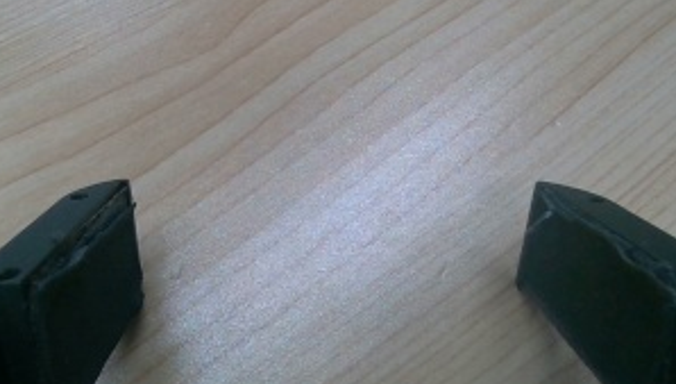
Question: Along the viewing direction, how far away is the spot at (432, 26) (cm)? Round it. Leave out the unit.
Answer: 14

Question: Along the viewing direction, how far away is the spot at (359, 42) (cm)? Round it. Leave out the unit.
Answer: 14

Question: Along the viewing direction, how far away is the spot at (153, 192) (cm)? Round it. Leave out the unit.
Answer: 11

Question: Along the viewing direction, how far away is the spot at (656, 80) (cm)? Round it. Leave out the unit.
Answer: 14

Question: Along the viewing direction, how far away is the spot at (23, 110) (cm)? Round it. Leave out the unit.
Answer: 12

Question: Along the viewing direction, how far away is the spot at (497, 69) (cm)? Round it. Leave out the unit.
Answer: 13

